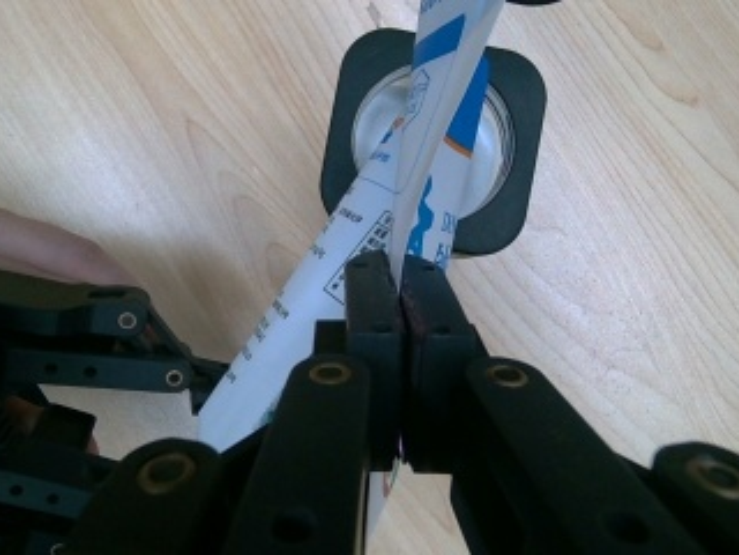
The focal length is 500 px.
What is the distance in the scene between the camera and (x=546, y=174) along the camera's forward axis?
0.858 ft

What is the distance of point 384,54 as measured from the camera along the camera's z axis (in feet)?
0.571

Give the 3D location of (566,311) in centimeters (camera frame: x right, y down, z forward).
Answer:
(10.1, 1.7, 26.3)

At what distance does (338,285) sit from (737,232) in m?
0.244

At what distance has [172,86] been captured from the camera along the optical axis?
25.0 centimetres

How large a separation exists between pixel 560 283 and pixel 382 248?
165 millimetres

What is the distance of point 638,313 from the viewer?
0.265m

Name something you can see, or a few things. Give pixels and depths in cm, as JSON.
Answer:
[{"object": "black holder", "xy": [513, 121], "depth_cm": 17.7}]

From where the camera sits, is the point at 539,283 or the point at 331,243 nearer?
the point at 331,243

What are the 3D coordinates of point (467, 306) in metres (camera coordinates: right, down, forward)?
(0.050, 0.015, 0.260)

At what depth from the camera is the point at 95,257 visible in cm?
17.3

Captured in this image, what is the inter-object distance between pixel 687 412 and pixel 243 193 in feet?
0.840

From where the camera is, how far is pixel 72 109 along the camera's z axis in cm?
24.8

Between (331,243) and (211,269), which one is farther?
(211,269)

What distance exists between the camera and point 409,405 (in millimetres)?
83

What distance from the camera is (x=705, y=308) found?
0.267 m

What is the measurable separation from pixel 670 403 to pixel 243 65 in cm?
28.1
